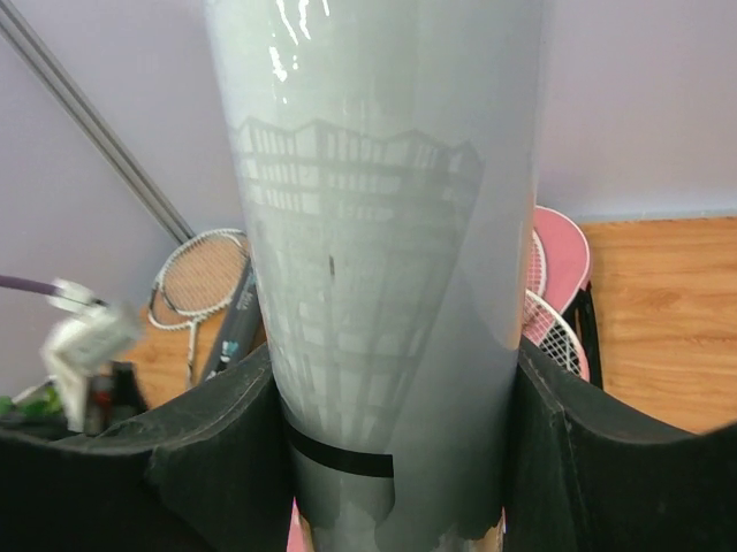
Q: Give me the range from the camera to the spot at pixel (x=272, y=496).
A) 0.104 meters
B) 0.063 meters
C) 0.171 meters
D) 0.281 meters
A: A)
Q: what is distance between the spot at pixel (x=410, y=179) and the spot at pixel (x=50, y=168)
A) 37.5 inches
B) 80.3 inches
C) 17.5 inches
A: A)
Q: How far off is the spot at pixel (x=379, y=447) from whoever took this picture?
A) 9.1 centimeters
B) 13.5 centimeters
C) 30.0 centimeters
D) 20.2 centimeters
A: A)
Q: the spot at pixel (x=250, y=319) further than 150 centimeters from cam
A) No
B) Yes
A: A)
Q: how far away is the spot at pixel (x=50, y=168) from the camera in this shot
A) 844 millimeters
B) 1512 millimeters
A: A)
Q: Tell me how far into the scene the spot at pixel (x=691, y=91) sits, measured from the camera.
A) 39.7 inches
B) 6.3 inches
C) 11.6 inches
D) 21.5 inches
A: D)
